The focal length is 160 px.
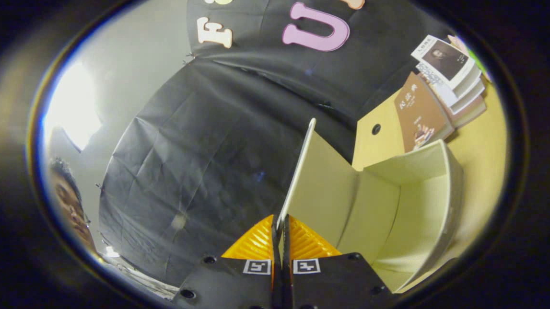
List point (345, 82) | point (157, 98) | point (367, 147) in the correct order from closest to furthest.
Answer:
point (367, 147)
point (345, 82)
point (157, 98)

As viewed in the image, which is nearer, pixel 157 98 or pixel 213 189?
pixel 213 189

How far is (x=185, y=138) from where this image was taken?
31.27 inches

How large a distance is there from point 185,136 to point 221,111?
10.69 inches

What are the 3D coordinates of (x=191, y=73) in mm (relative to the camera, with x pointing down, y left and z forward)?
(-721, 659, 944)

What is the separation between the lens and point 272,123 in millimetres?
838

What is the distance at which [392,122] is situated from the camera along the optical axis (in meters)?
0.467

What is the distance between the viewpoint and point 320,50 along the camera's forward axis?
603mm

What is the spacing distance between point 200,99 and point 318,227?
1.030 meters

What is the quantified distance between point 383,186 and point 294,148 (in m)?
0.571

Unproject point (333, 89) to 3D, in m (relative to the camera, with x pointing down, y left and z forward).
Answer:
(-0.433, -0.333, 0.791)

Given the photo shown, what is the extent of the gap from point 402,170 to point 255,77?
37.69 inches

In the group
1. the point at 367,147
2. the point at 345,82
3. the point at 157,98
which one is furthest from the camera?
the point at 157,98

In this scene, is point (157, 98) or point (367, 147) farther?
point (157, 98)

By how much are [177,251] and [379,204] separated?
963 mm

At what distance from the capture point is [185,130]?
0.810 metres

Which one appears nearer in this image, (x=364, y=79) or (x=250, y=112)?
(x=364, y=79)

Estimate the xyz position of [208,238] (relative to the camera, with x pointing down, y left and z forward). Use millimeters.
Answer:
(485, 343, 639)

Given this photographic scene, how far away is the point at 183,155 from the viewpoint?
0.762 m

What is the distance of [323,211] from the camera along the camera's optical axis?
17.7 cm

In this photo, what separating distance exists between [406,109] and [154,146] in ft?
4.026

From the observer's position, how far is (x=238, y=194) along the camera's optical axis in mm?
730

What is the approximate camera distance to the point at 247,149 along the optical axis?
80.3cm
